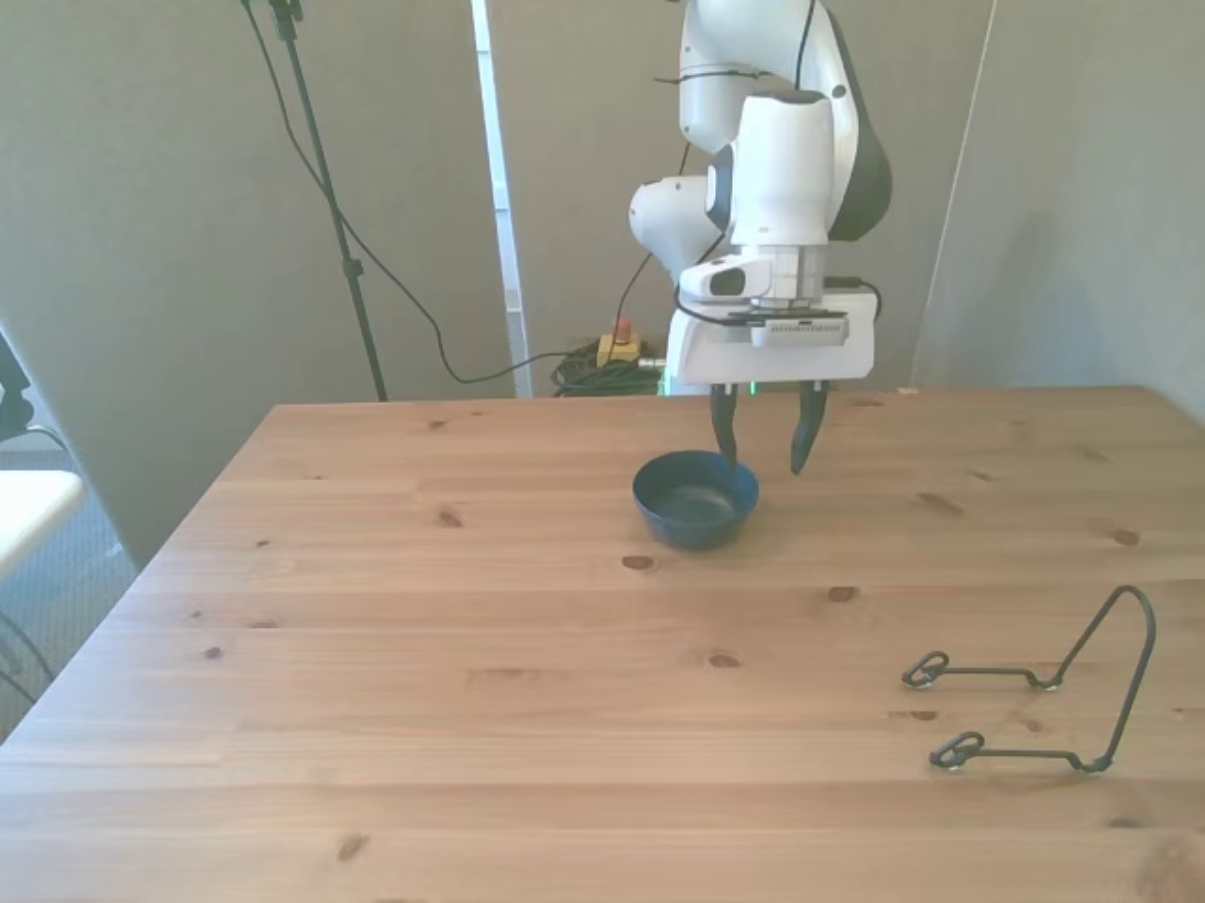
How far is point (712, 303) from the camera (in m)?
0.658
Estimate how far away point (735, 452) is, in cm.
72.0
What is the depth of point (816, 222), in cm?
64.1
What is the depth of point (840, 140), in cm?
72.0
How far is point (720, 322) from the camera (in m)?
0.675
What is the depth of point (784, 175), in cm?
62.0
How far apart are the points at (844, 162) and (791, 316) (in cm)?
16.7
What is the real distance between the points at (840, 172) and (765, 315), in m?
0.165
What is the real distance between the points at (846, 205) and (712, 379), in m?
0.215
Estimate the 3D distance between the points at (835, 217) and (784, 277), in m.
0.126
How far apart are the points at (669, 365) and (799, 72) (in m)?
0.364
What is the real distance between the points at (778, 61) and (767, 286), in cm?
30.8
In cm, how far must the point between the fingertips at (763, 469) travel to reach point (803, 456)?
4.0
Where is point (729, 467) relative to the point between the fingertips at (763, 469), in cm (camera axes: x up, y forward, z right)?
0.2, -1.8, -3.7
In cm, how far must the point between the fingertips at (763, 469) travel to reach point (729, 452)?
4.7
